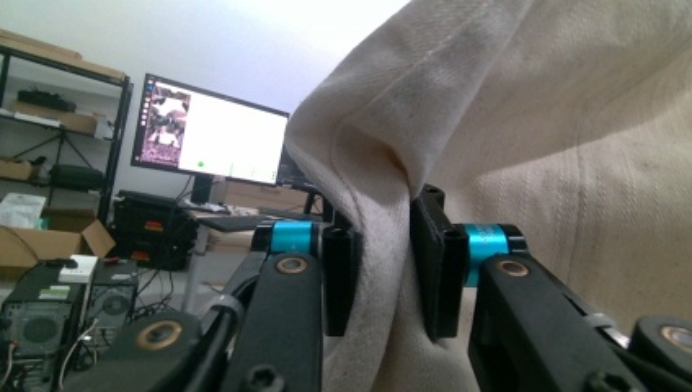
Determine whether pixel (64, 33) is positioned at a distance of less than 1m from the camera. True or false? Answer: False
Determine whether pixel (268, 188) is positioned at a distance of less than 4m from the camera. True or false? Answer: True
Tell me the distance between pixel (268, 188) and pixel (69, 146). Use meters. Answer: 1.43m
the depth at pixel (80, 200) in meters? Answer: 2.35m
i need the depth for pixel (136, 66)
Use meters. Answer: 2.45m
What's the 3D distance pixel (286, 195) to pixel (80, 200) in meters? Answer: 1.36m
camera to pixel (69, 146) distance pls
Use meters. Answer: 2.46m
